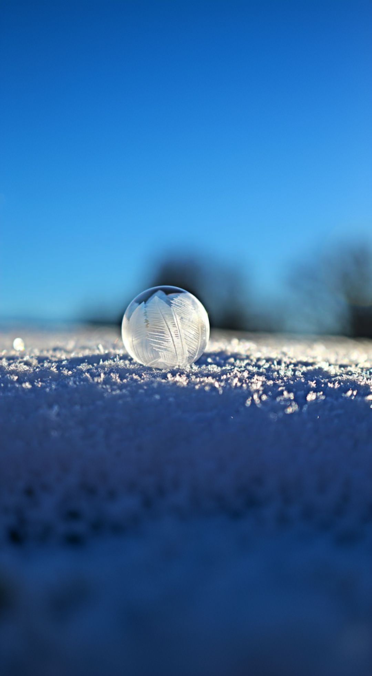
the transparent bubble sphere grip opening: 3.5 cm
camera depth of the transparent bubble sphere: 24.9 cm
